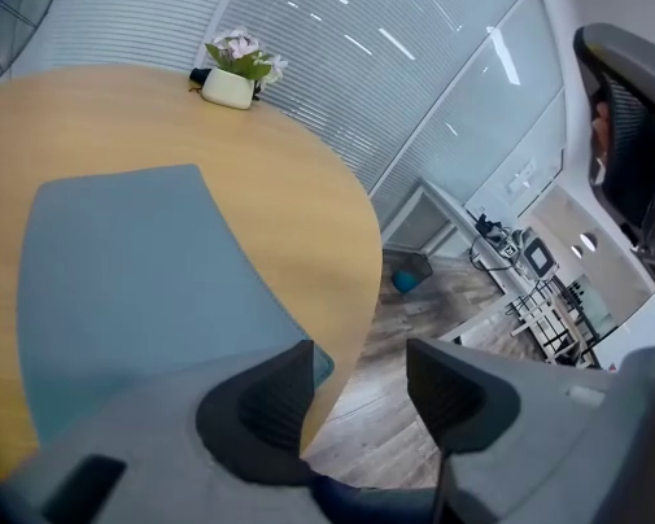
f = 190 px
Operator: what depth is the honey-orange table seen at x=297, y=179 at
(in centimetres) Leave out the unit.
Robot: 28.8
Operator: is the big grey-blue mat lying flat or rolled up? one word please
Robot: flat
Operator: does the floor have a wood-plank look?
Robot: yes, it does
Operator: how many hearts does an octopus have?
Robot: three hearts
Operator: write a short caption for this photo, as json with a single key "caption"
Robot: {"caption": "a gripper over a round wooden table with a grey-blue mat and a small pot of flowers in an office"}
